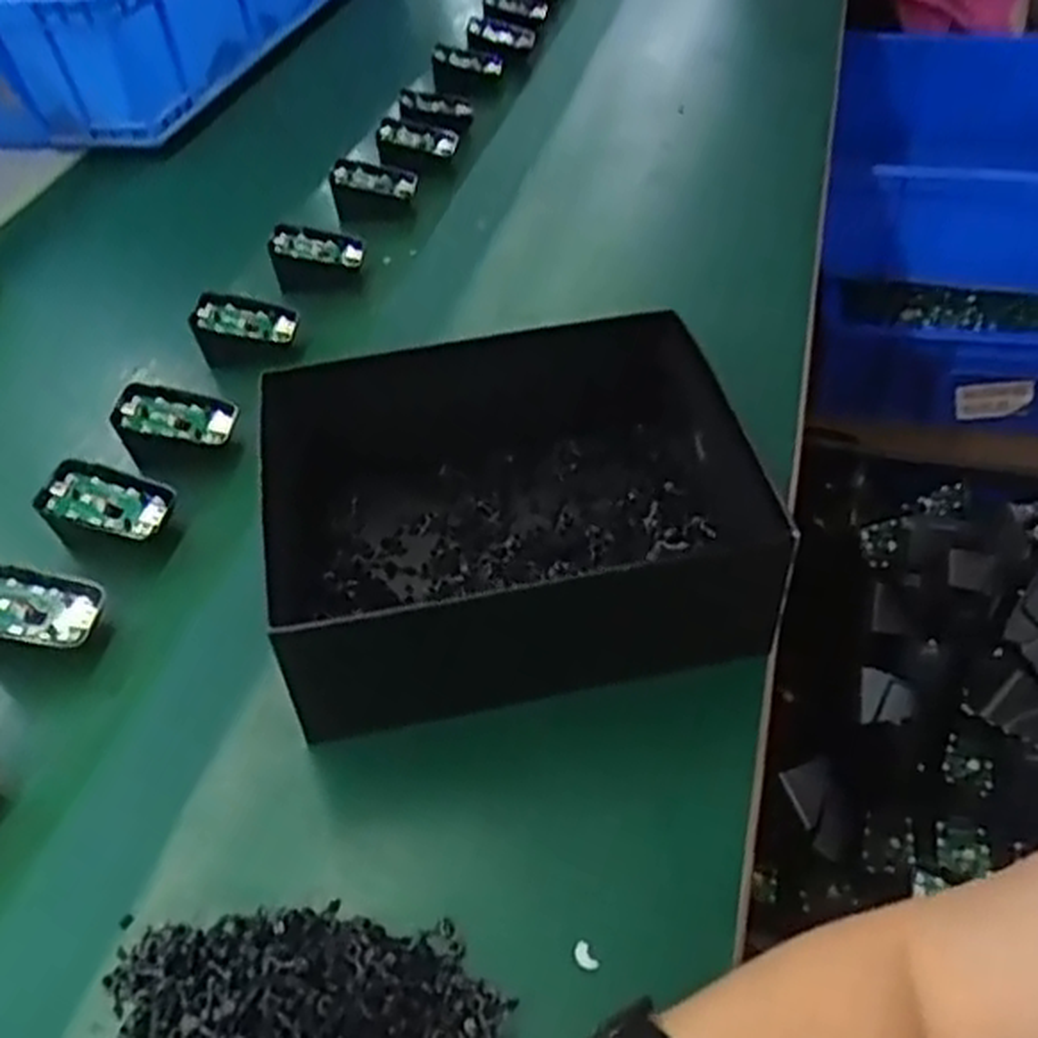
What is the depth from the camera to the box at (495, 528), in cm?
52.6
